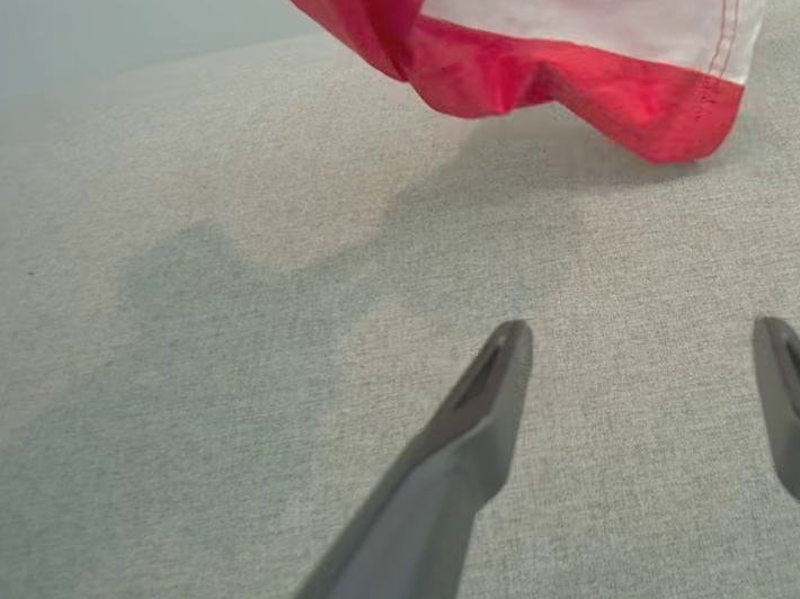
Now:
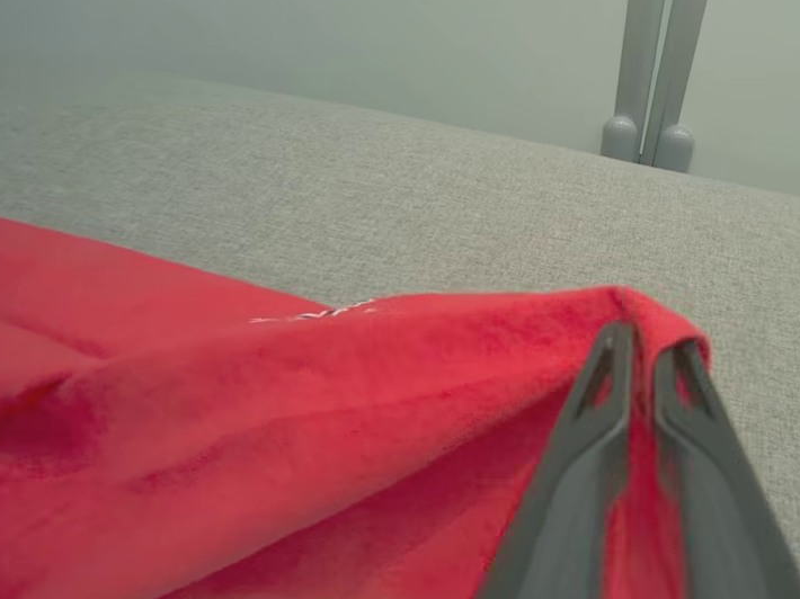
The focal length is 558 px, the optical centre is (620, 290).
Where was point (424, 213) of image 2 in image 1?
[299, 57]
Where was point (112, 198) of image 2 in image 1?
[85, 115]
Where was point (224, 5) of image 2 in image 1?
[116, 50]
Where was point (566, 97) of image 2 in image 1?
hidden
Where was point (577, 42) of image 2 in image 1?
out of view
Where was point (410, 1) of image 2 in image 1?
out of view
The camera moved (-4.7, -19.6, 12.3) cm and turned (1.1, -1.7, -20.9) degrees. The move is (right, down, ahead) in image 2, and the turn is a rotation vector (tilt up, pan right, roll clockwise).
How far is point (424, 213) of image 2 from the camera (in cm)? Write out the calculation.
In image 1: (299, 57)
Lens distortion: small
Without the rotation = (299, 57) rotated by (-1.1, 1.7, 20.9) degrees = (422, -21)
Shift in y = -21 - 213 = -234 px
Pixels from centre = -21 - 290 = -311 px
Depth = (focal length * move down - pixels from centre * move ahead) / shift = (558 * (-19.6) - (-311) * 12.3) / (-234) = (-10936.8 - (-3825.3)) / (-234) = -7111.5 / (-234) = 30.4 cm
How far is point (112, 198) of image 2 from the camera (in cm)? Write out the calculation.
In image 1: (85, 115)
Lens distortion: too large to triangulate
Estimated depth ~ 26.8 cm
